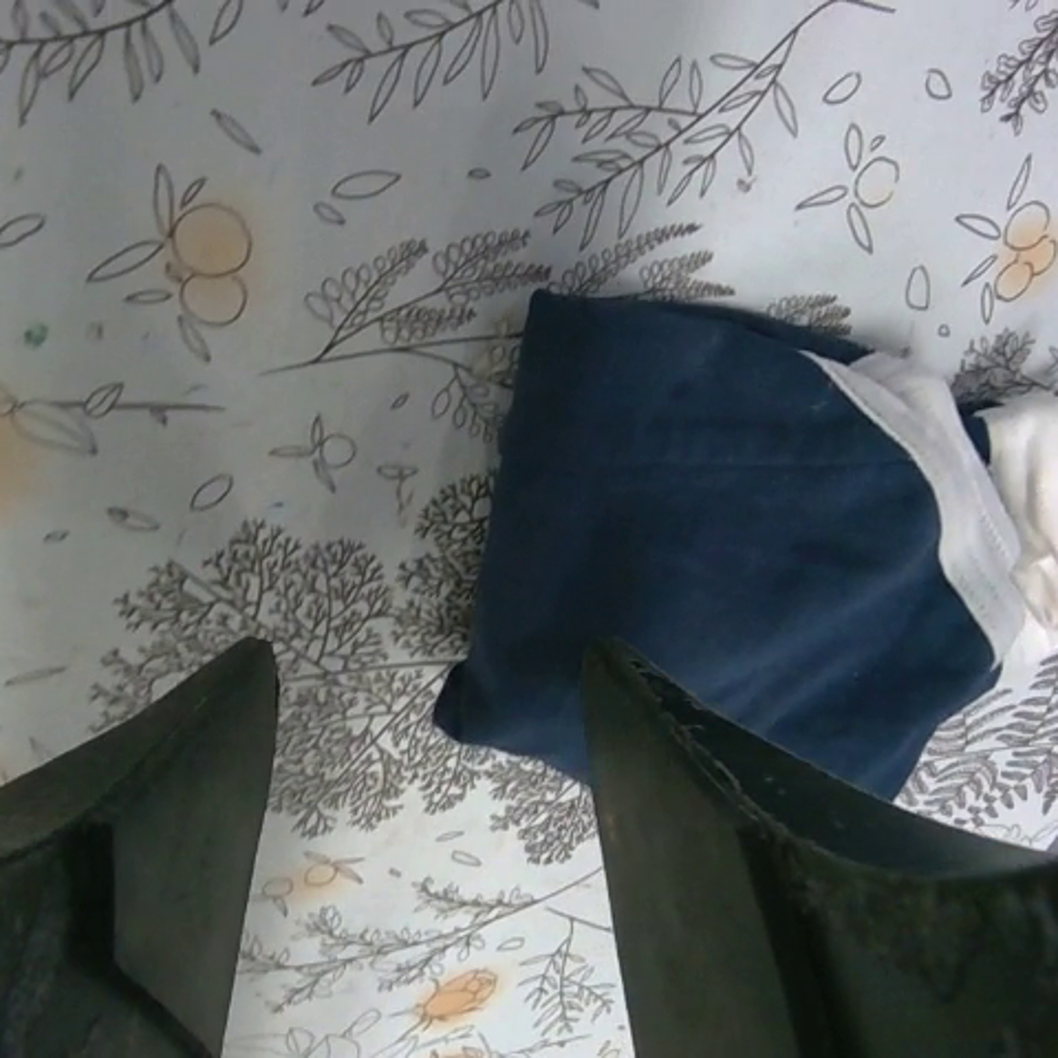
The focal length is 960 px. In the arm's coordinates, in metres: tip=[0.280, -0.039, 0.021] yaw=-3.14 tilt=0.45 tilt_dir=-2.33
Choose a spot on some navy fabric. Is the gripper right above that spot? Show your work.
Navy fabric: at (717, 523)
Spot straight below the gripper: (393, 590)
Error right in the picture ≈ 0.050 m
Error up in the picture ≈ 0.014 m
Picture right, in the arm's axes = (cos(yaw), sin(yaw)) = (cos(-3.14), sin(-3.14)) = (-1.000, -0.002)
Picture up, in the arm's axes = (-sin(yaw), cos(yaw)) = (0.002, -1.000)
Move = error right · picture right + error up · picture up = 0.050 · (-1.000, -0.002) + 0.014 · (0.002, -1.000) = (-0.050, -0.014) m
Target = tip + move = (0.280, -0.039) + (-0.050, -0.014) = (0.230, -0.053) m
Length of the move = √((-0.050)² + (-0.014)²) = 0.052 m
Lined up (within 0.02 m)? 0.052 ≥ 0.02, so no
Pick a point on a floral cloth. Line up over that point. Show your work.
Floral cloth: at (12, 292)
Spot straight below the gripper: (393, 590)
Error right in the picture ≈ -0.049 m
Error up in the picture ≈ 0.058 m
Picture right, in the arm's axes = (cos(yaw), sin(yaw)) = (cos(-3.14), sin(-3.14)) = (-1.000, -0.002)
Picture up, in the arm's axes = (-sin(yaw), cos(yaw)) = (0.002, -1.000)
Move = error right · picture right + error up · picture up = -0.049 · (-1.000, -0.002) + 0.058 · (0.002, -1.000) = (0.049, -0.058) m
Target = tip + move = (0.280, -0.039) + (0.049, -0.058) = (0.329, -0.097) m
Length of the move = √(0.049² + (-0.058)²) = 0.076 m
Lined up to begin with (within 0.02 m)? 0.076 ≥ 0.02, so no
